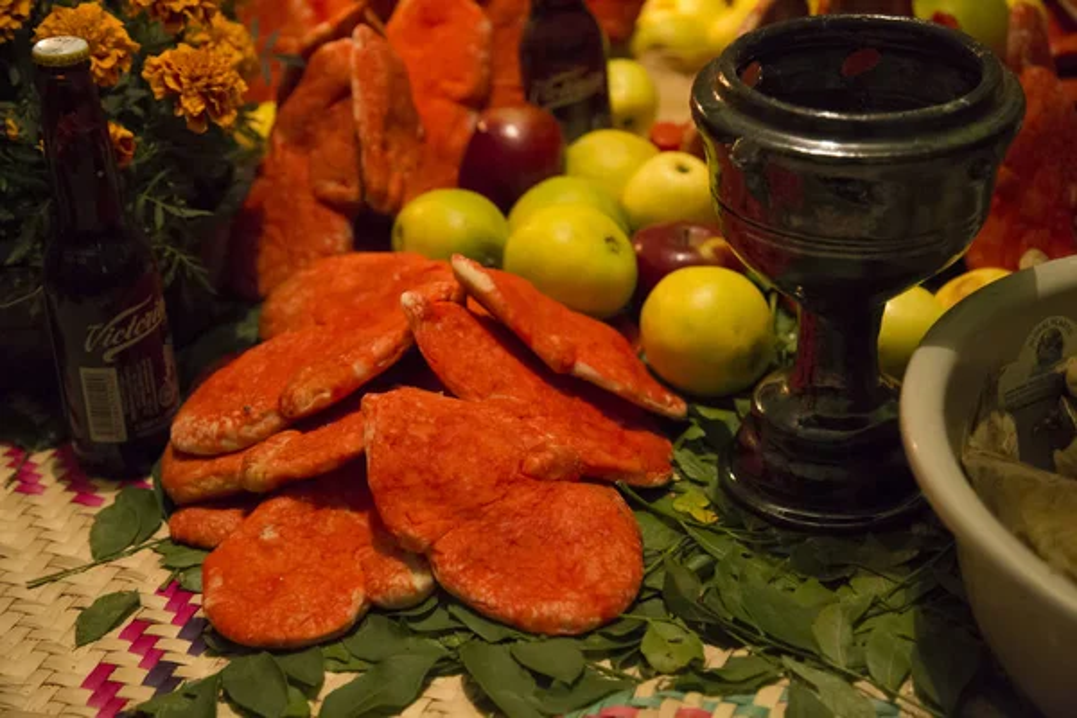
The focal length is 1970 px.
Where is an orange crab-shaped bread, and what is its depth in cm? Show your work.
Pixel: (499, 510)
Endpoints: (363, 406), (625, 607)
Size in pixels = √((625 - 363)² + (607 - 406)²) = 330 px
Actual size ≈ 13.6 cm
Distance = focal length × actual size / size in pixels = 1970 × 13.6 / 330 = 81.2 cm
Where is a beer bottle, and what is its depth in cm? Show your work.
Pixel: (101, 282)
Endpoints: (61, 38), (130, 472)
Size in pixels = √((130 - 61)² + (472 - 38)²) = 439 px
Actual size ≈ 19.1 cm
Distance = focal length × actual size / size in pixels = 1970 × 19.1 / 439 = 85.7 cm
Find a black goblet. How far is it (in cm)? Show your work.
Pixel: (846, 232)
Endpoints: (810, 526), (871, 17)
Size in pixels = √((871 - 810)² + (526 - 17)²) = 513 px
Actual size ≈ 20.7 cm
Distance = focal length × actual size / size in pixels = 1970 × 20.7 / 513 = 79.5 cm
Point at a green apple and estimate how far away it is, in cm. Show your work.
Pixel: (575, 259)
Endpoints: (514, 230), (634, 288)
Size in pixels = √((634 - 514)² + (288 - 230)²) = 133 px
Actual size ≈ 6.4 cm
Distance = focal length × actual size / size in pixels = 1970 × 6.4 / 133 = 94.8 cm
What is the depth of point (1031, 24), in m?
0.992
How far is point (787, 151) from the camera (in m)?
0.752
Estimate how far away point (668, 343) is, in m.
0.920
